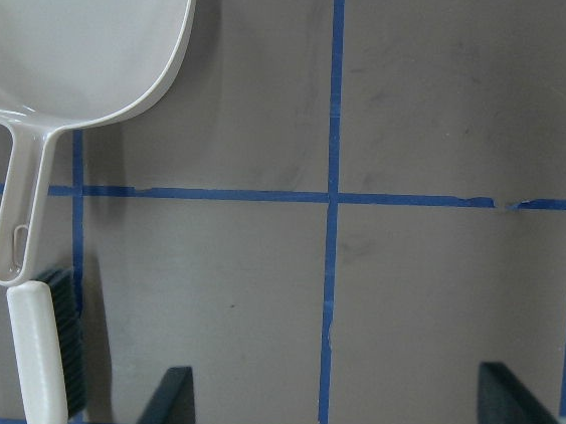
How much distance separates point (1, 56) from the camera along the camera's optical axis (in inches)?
17.27

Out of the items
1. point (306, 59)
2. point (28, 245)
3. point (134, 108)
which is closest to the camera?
point (28, 245)

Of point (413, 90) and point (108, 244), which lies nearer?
point (413, 90)

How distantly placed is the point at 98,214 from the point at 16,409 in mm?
217

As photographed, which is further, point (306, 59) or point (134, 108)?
point (306, 59)

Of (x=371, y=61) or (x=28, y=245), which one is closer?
(x=28, y=245)

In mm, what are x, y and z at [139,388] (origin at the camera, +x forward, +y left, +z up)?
(468, 142, -174)

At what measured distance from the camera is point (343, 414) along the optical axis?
460mm

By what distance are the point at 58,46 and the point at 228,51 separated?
15.8 cm

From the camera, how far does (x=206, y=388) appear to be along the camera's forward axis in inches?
18.29

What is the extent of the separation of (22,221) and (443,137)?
1.223 feet

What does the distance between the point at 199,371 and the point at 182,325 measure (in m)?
0.049

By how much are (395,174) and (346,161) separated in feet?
0.158

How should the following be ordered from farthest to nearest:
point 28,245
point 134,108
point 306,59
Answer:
point 306,59 > point 134,108 > point 28,245

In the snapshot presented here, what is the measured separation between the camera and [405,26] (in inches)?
16.52

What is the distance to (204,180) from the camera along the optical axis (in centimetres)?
44.4

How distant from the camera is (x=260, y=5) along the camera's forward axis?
42.5 centimetres

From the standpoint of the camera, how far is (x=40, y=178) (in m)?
0.378

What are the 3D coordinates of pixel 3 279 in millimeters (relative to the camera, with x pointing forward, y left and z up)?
(377, 221, -54)

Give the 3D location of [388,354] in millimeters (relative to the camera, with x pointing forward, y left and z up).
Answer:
(451, -103, -138)

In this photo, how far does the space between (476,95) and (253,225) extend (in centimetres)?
24.1

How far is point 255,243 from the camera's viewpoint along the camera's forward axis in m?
0.447

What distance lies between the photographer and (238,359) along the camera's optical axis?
0.460 m
